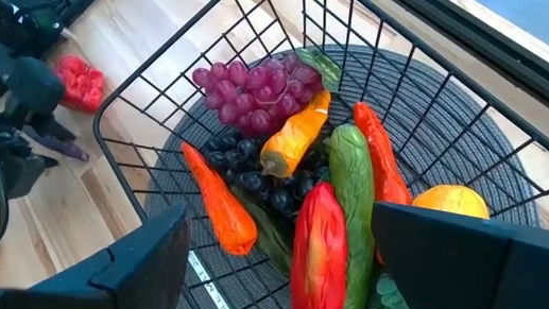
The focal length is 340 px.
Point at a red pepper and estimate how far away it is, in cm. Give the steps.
Location: (321, 245)
Opposite edges: (292, 264), (345, 265)
Size in pixels = √((345 - 292)² + (265 - 264)²) = 53 px
Actual size ≈ 4.0 cm
Depth = focal length × actual size / size in pixels = 340 × 4.0 / 53 = 25.7 cm
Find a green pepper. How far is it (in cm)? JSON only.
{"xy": [352, 173], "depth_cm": 27.3}
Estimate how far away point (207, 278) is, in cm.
35.4
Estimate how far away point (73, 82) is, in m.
0.42
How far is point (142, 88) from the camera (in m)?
0.44
